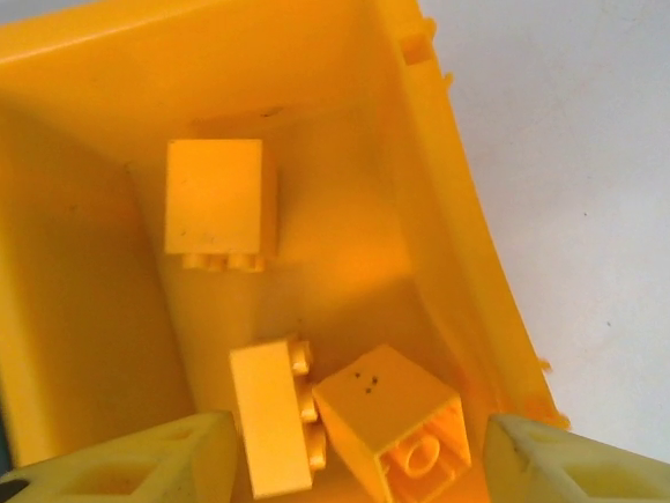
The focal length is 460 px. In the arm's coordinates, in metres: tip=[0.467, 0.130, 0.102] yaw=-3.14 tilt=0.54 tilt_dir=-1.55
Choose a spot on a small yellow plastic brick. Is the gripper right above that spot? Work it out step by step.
Small yellow plastic brick: at (393, 420)
Spot straight below the gripper: (363, 390)
Offset right in the image ≈ 0.009 m
Offset up in the image ≈ -0.007 m
Image right, in the arm's axes = (cos(yaw), sin(yaw)) = (cos(-3.14), sin(-3.14)) = (-1.000, -0.002)
Image up, in the arm's axes = (-sin(yaw), cos(yaw)) = (0.002, -1.000)
Move = offset right × image right + offset up × image up = 0.009 × (-1.000, -0.002) + (-0.007) × (0.002, -1.000) = (-0.009, 0.007) m
New position = tip + move = (0.467, 0.130) + (-0.009, 0.007) = (0.458, 0.137) m
Length of the move = √((-0.009)² + 0.007²) = 0.011 m
Lined up (within 0.02 m)? 0.011 < 0.02, so yes
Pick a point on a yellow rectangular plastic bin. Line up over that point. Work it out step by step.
Yellow rectangular plastic bin: at (116, 339)
Spot straight below the gripper: (363, 390)
Offset right in the image ≈ -0.075 m
Offset up in the image ≈ 0.016 m
Image right, in the arm's axes = (cos(yaw), sin(yaw)) = (cos(-3.14), sin(-3.14)) = (-1.000, -0.002)
Image up, in the arm's axes = (-sin(yaw), cos(yaw)) = (0.002, -1.000)
Move = offset right × image right + offset up × image up = -0.075 × (-1.000, -0.002) + 0.016 × (0.002, -1.000) = (0.075, -0.016) m
New position = tip + move = (0.467, 0.130) + (0.075, -0.016) = (0.542, 0.114) m
Length of the move = √(0.075² + (-0.016)²) = 0.077 m
Lined up already (within 0.02 m)? 0.077 ≥ 0.02, so no
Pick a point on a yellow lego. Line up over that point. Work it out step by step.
Yellow lego: at (284, 441)
Spot straight below the gripper: (363, 390)
Offset right in the image ≈ -0.025 m
Offset up in the image ≈ -0.017 m
Image right, in the arm's axes = (cos(yaw), sin(yaw)) = (cos(-3.14), sin(-3.14)) = (-1.000, -0.002)
Image up, in the arm's axes = (-sin(yaw), cos(yaw)) = (0.002, -1.000)
Move = offset right × image right + offset up × image up = -0.025 × (-1.000, -0.002) + (-0.017) × (0.002, -1.000) = (0.025, 0.017) m
New position = tip + move = (0.467, 0.130) + (0.025, 0.017) = (0.492, 0.147) m
Length of the move = √(0.025² + 0.017²) = 0.030 m
Lined up already (within 0.02 m)? 0.030 ≥ 0.02, so no
